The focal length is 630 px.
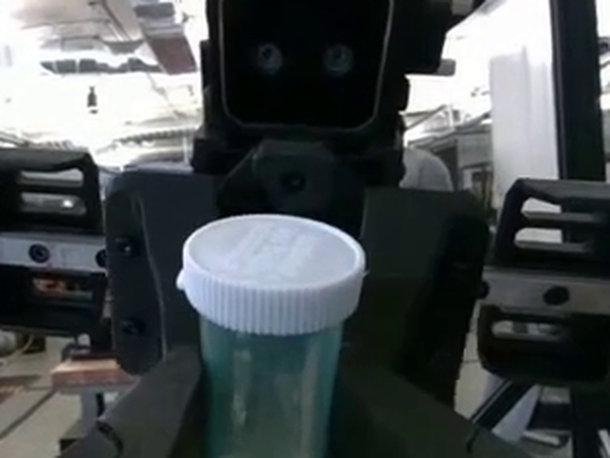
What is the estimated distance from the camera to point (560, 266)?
0.558ft

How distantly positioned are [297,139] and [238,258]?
8.2cm

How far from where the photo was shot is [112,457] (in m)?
0.063

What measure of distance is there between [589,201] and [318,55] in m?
0.077

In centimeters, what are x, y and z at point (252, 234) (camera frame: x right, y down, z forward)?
(-0.9, 0.1, 10.0)

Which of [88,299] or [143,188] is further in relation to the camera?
[88,299]

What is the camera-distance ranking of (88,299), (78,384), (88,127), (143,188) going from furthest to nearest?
(88,127)
(78,384)
(88,299)
(143,188)

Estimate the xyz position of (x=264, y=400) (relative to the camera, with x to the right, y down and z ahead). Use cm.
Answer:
(-0.6, 2.4, 8.8)

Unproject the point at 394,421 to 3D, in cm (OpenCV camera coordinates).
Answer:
(1.1, 2.4, 7.9)

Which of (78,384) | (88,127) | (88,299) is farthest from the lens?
(88,127)

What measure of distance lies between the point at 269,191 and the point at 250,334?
2.97 inches

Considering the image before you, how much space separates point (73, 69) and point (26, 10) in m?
0.645

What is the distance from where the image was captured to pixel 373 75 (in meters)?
0.169

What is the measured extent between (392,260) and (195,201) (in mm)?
48

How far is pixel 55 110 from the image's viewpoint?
16.888ft

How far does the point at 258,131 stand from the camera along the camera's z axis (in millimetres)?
169

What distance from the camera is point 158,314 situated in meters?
0.147

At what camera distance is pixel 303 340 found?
87 mm

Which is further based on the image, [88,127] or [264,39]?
[88,127]

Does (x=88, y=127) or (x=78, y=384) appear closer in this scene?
(x=78, y=384)

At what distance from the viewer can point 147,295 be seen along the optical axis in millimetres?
149

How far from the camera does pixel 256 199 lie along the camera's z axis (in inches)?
6.20

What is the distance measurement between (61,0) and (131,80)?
3.148ft
